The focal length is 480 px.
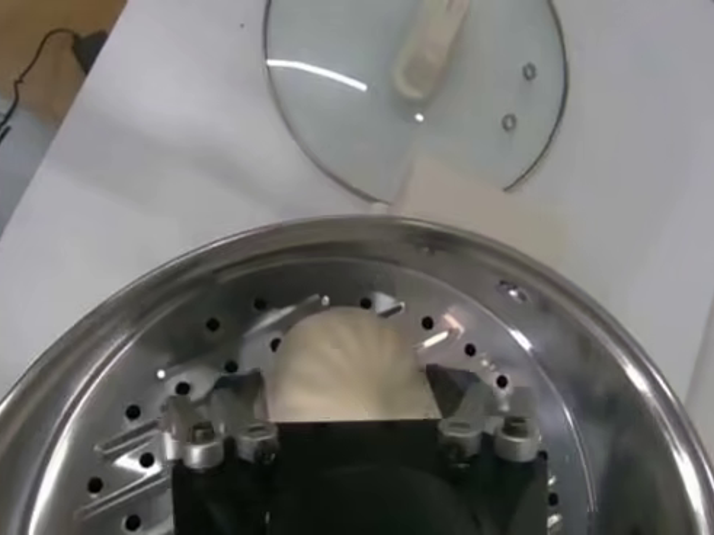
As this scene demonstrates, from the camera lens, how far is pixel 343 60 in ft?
1.370

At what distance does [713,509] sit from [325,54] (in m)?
0.399

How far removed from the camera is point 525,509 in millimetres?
131

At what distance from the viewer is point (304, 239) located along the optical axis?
234 mm

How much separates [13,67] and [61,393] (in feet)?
3.747

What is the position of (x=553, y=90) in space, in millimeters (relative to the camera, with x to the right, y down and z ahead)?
(181, -163, 453)

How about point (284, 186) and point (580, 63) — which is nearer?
point (284, 186)

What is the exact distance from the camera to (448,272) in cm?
25.2

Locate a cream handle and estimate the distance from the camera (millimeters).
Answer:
(429,44), 396 millimeters

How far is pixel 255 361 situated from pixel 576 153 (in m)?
0.366

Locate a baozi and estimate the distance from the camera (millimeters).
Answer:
(345, 356), 226 millimeters

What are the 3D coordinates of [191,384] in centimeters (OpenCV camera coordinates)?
(-8.7, 6.1, 24.6)

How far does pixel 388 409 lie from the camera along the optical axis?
0.217 metres

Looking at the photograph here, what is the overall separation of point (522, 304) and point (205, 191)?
256 mm

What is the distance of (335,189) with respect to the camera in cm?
40.4

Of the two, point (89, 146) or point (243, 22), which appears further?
point (243, 22)

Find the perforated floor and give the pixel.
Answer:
(548, 435)

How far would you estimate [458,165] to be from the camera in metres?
0.429

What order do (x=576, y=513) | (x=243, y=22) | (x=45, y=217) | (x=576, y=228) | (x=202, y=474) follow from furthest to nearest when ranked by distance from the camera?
(x=576, y=228)
(x=243, y=22)
(x=45, y=217)
(x=576, y=513)
(x=202, y=474)

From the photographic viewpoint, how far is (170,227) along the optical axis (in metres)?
0.370
